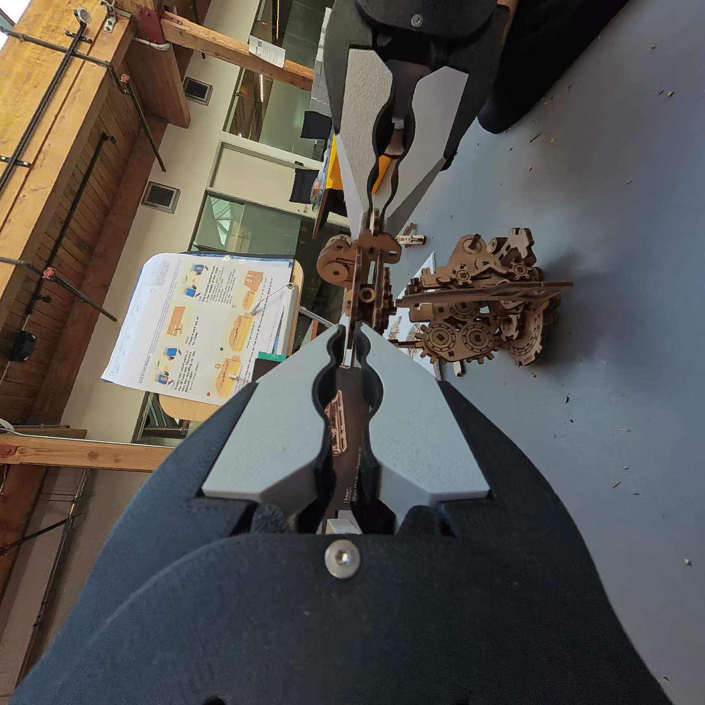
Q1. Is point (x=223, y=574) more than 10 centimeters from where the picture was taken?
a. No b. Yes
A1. a

